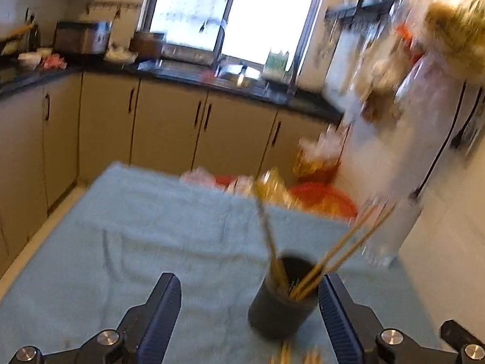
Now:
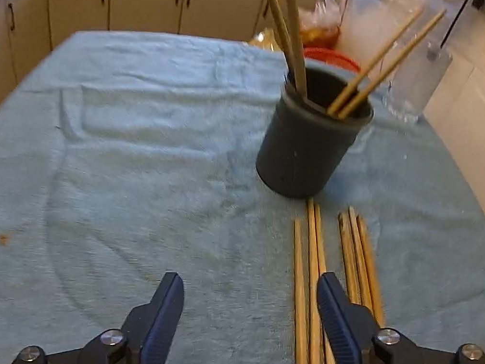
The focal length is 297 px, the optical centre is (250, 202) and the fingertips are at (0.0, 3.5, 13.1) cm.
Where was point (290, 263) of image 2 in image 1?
out of view
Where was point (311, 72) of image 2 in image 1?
[286, 259]
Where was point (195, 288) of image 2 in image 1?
out of view
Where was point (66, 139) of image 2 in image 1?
[111, 278]
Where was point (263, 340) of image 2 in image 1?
out of view
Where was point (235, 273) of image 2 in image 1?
out of view
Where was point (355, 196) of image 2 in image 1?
[318, 340]
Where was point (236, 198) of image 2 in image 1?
[231, 340]
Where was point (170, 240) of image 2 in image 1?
out of view
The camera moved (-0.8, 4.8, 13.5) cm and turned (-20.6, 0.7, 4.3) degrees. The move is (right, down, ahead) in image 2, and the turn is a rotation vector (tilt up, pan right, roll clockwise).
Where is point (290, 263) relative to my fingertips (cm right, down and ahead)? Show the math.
In image 1: out of view, so can't triangulate
Depth: about 23.5 cm
Right of the camera = (x - centre x) * depth / focal length = (290 - 250) * 23.5 / 297 = 3.2 cm
Down from the camera = (y - centre y) * depth / focal length = (263 - 202) * 23.5 / 297 = 4.8 cm
Offset = (right, down, depth) - fingertips = (3.2, 4.8, 23.5) - (0.0, 3.5, 13.1) = (3.2, 1.3, 10.4) cm
Between the fingers? no
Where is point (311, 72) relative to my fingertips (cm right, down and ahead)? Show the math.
In image 1: (286, 259)
Lens distortion: too large to triangulate
Depth: about 24.8 cm
Right of the camera: about 5.5 cm
Down from the camera: about -11.8 cm
Offset = (right, down, depth) - fingertips = (5.5, -11.8, 24.8) - (0.0, 3.5, 13.1) = (5.5, -15.3, 11.7) cm
Between the fingers? no
